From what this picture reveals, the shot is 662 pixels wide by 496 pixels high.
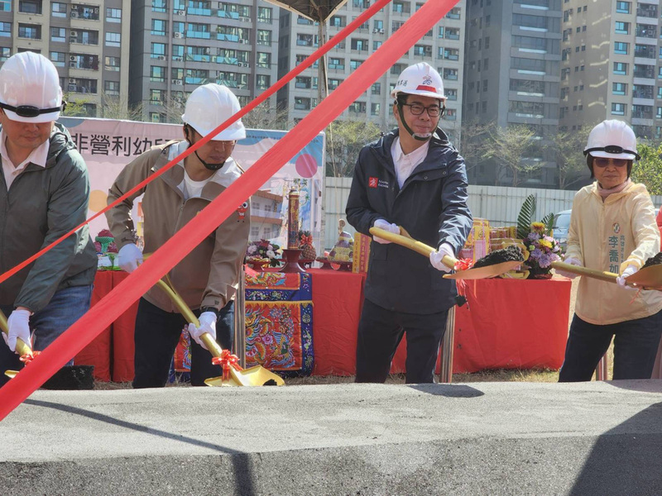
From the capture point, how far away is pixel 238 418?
157 centimetres

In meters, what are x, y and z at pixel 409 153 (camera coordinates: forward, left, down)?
(2.99, -0.29, -0.35)

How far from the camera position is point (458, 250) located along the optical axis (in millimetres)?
2676

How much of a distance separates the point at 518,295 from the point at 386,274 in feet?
10.1

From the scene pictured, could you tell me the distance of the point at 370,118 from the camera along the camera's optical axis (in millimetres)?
52062

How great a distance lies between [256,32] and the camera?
52.8 m

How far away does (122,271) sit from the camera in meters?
5.03

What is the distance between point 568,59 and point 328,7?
56.5 metres

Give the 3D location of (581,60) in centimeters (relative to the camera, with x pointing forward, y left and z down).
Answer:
(5825, -1818, -1361)

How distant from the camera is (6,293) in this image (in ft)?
8.93

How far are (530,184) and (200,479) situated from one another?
5578 cm

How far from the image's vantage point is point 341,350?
554 cm

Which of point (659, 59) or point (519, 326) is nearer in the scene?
point (519, 326)

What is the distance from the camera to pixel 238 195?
1277mm

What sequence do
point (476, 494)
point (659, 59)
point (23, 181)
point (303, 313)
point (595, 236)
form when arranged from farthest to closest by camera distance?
point (659, 59)
point (303, 313)
point (595, 236)
point (23, 181)
point (476, 494)

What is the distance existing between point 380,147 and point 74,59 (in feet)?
160

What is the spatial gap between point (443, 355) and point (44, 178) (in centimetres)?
251

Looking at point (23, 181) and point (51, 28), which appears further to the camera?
point (51, 28)

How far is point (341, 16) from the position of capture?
53.8 m

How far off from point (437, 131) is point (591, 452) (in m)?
1.81

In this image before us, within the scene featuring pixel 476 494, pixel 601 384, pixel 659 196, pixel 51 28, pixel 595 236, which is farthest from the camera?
pixel 51 28

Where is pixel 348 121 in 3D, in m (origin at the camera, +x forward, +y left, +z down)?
(46.19, -1.02, -7.31)

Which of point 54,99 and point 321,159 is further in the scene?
point 321,159
